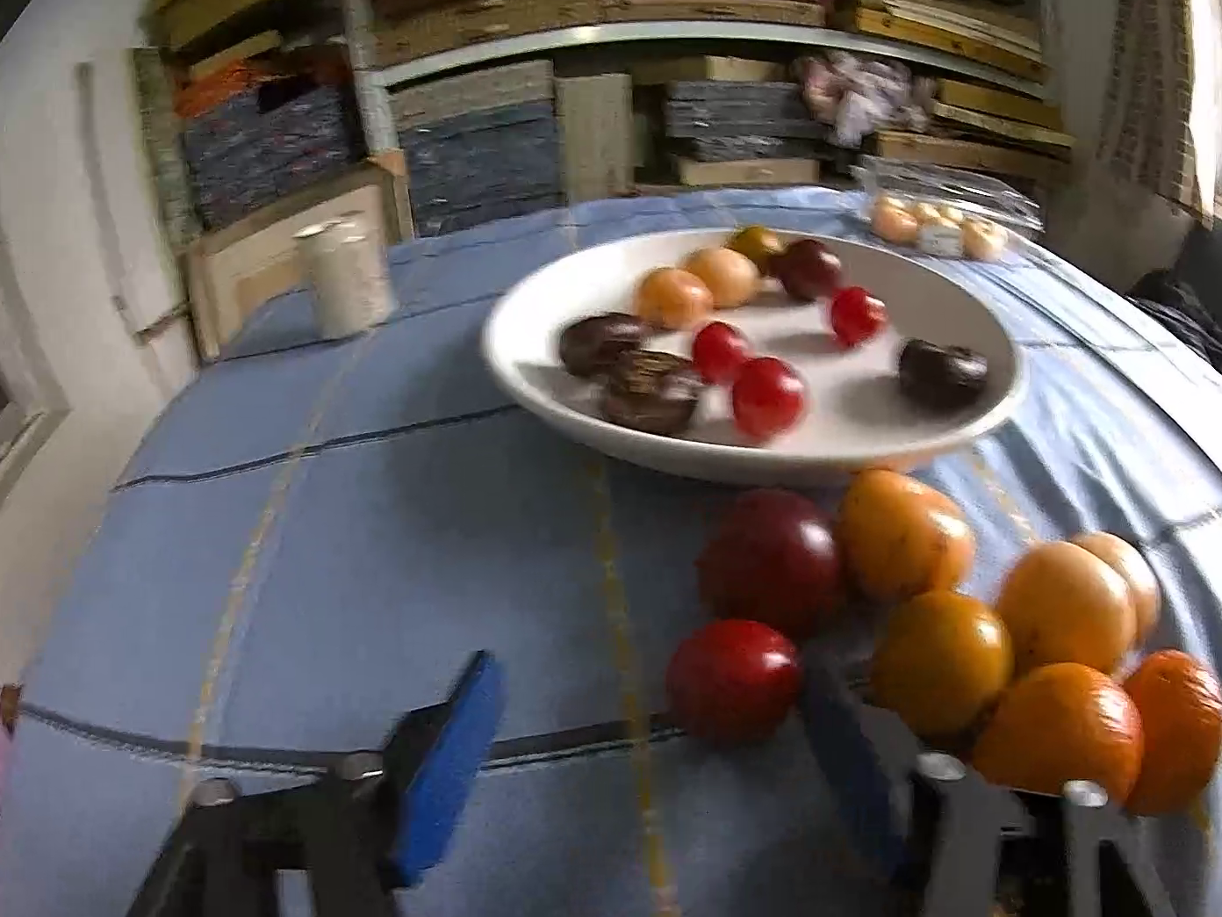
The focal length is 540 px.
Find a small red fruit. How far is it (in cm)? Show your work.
Location: (734, 680)
Edge pixels: (672, 654), (792, 708)
Apparent size = √((792 − 672)² + (708 − 654)²) = 132 px
True size ≈ 2.9 cm
Distance = focal length × true size ÷ apparent size = 540 × 2.9 ÷ 132 = 11.9 cm
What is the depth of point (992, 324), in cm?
22.0
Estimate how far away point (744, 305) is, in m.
0.294
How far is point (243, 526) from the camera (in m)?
0.201
